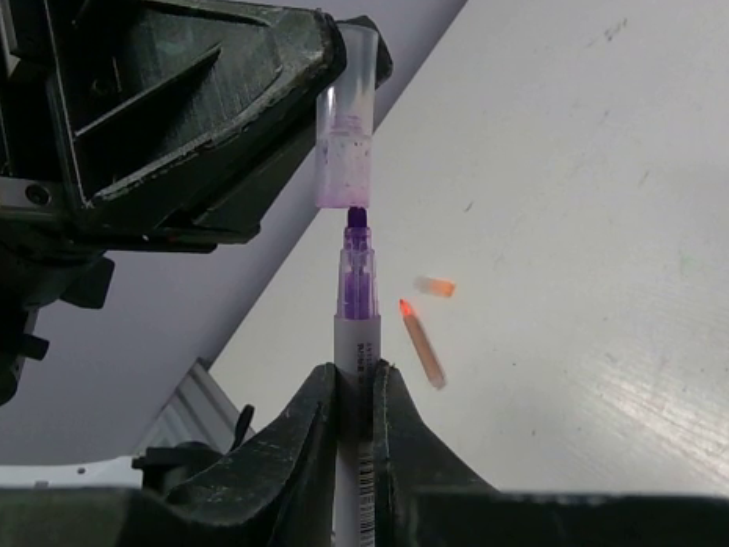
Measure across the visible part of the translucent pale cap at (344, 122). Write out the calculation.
Real span ≈ 3.8 cm
Opposite edges: (340, 207), (350, 25)
Apparent span = sqrt((350 - 340)^2 + (207 - 25)^2) = 182 px
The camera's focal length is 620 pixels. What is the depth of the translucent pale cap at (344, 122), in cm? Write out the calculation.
Depth = focal length * real span / apparent span = 620 * 3.8 / 182 = 12.9 cm
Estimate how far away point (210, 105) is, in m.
0.152
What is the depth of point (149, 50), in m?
0.166
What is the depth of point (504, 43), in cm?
68.3
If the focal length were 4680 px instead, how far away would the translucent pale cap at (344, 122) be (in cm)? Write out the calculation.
Depth = focal length * real span / apparent span = 4680 * 3.8 / 182 = 97.7 cm
